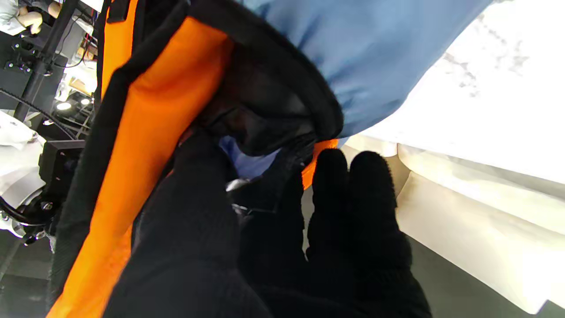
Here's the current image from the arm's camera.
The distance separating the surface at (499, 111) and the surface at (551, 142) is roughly 57 millimetres.
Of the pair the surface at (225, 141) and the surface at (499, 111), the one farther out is the surface at (499, 111).
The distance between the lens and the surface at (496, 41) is 151 millimetres.
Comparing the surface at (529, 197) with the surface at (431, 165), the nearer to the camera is the surface at (529, 197).
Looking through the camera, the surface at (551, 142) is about 215 millimetres away.
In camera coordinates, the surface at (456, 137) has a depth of 305 millimetres.
